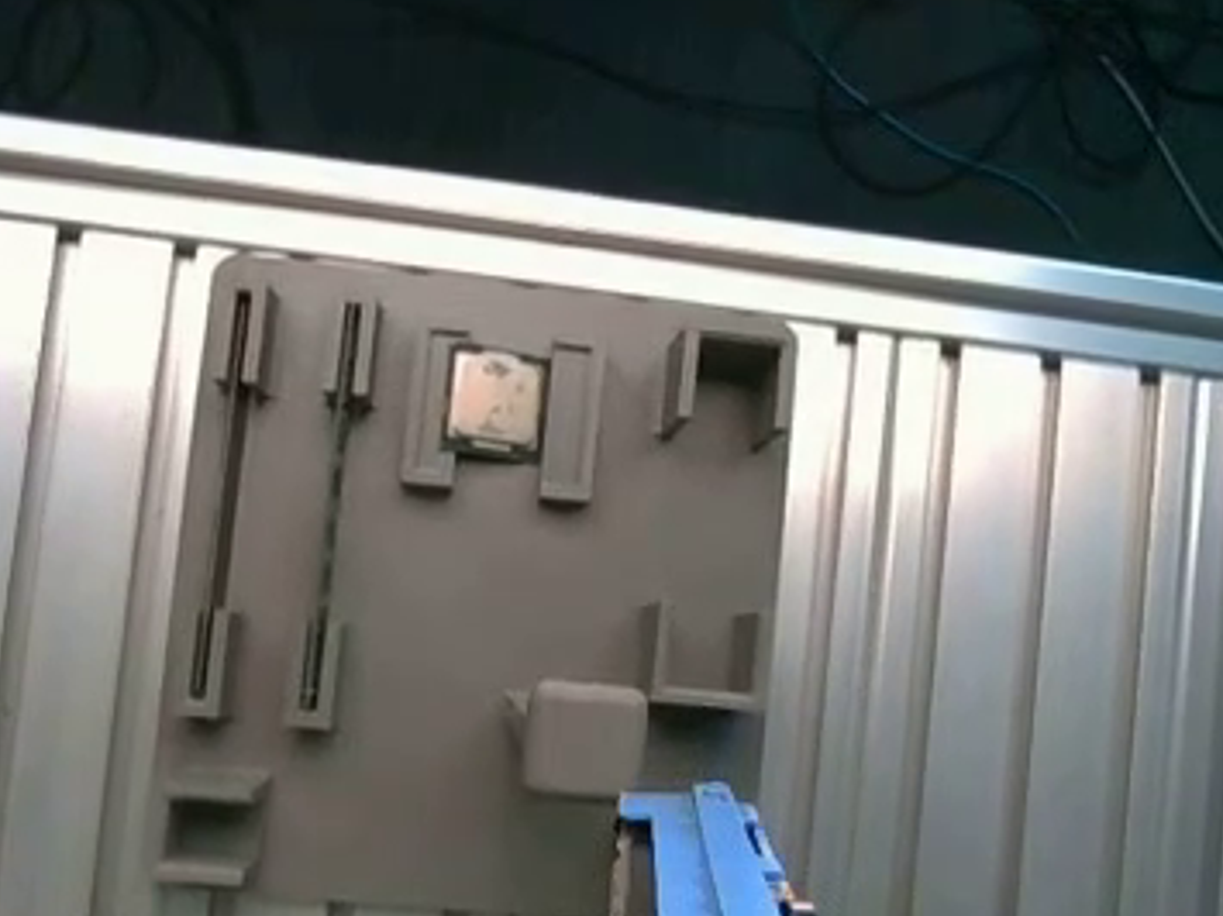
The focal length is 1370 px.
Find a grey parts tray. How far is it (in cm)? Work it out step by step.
Pixel: (477, 594)
Endpoints: (443, 907), (505, 284)
Size in the image = sqrt((505 - 443)^2 + (907 - 284)^2) = 626 px
Physical size ≈ 21.7 cm
Distance = focal length * physical size / size in the image = 1370 * 21.7 / 626 = 47.5 cm
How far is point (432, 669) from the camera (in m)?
0.47
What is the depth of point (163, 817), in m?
0.43
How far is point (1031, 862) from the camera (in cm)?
50.1
